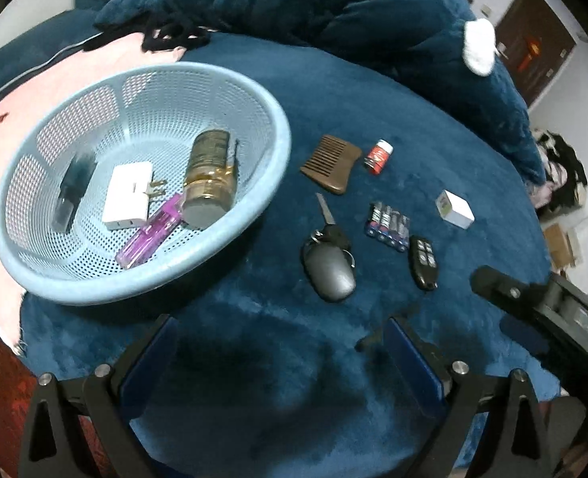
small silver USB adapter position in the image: Can't see any small silver USB adapter.
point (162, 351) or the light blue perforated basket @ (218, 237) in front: point (162, 351)
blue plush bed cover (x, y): (366, 101)
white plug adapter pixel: (128, 195)
